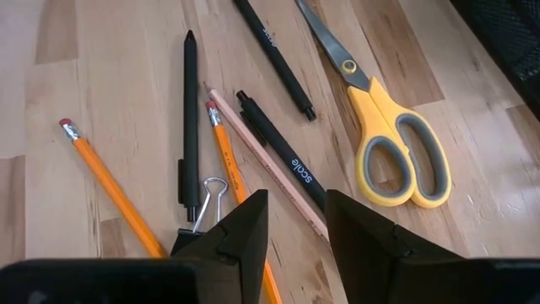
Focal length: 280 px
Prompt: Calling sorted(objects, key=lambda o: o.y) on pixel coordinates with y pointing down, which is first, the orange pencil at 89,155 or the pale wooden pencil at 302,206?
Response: The orange pencil

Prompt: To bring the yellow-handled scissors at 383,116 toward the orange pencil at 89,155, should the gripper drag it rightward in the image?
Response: No

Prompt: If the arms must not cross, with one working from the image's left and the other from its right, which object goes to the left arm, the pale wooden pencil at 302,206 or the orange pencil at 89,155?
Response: The orange pencil

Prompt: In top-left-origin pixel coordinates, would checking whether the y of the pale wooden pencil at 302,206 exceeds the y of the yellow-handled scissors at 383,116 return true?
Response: Yes

